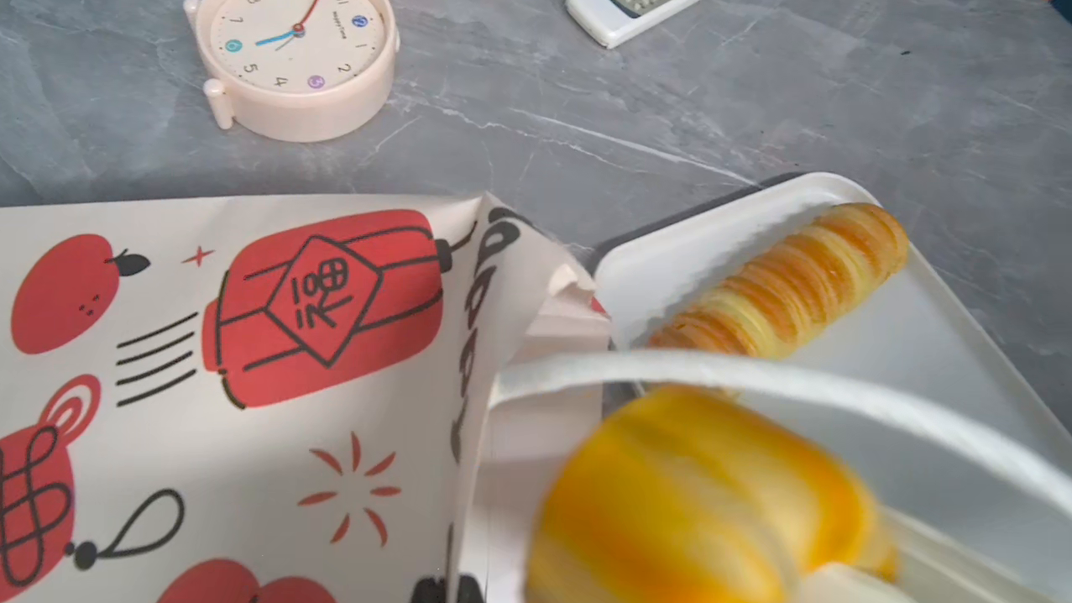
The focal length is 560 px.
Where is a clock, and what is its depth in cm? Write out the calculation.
Position in the image: (295, 33)
Endpoints: (207, 68), (394, 23)
Apparent size = √((394 − 207)² + (68 − 23)²) = 192 px
Physical size ≈ 12.1 cm
Depth = focal length × physical size ÷ apparent size = 560 × 12.1 ÷ 192 = 35.3 cm
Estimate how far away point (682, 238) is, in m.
0.353
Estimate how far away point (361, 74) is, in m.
0.341
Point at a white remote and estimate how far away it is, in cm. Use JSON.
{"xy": [626, 1], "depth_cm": 43.1}
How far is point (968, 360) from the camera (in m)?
0.339
